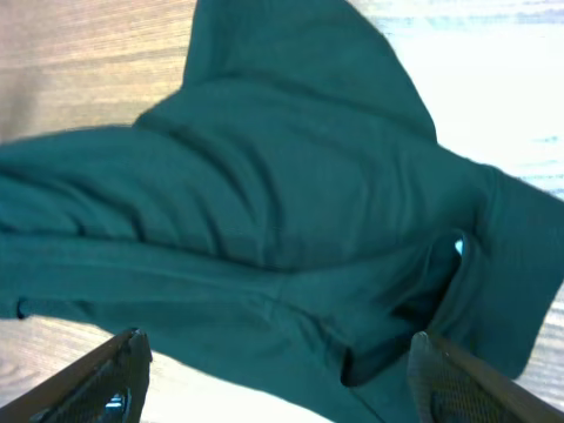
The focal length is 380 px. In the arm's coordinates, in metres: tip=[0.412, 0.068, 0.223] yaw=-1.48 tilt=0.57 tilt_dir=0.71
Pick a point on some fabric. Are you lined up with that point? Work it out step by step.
Fabric: pixel (243, 225)
Spot straight below the gripper: (372, 263)
Gap right in the image: about -0.121 m
Gap up in the image: about 0.027 m
Image right, in the arm's axes = (cos(yaw), sin(yaw)) = (cos(-1.48), sin(-1.48)) = (0.091, -0.996)
Image up, in the arm's axes = (-sin(yaw), cos(yaw)) = (0.996, 0.091)
Move = gap right * image right + gap up * image up = -0.121 * (0.091, -0.996) + 0.027 * (0.996, 0.091) = (0.016, 0.123) m
Goal = tip + move = (0.412, 0.068) + (0.016, 0.123) = (0.428, 0.191) m
Distance to move = sqrt(0.016^2 + 0.123^2) = 0.124 m
Lined up (within 0.02 m)? 0.124 >= 0.02, so no
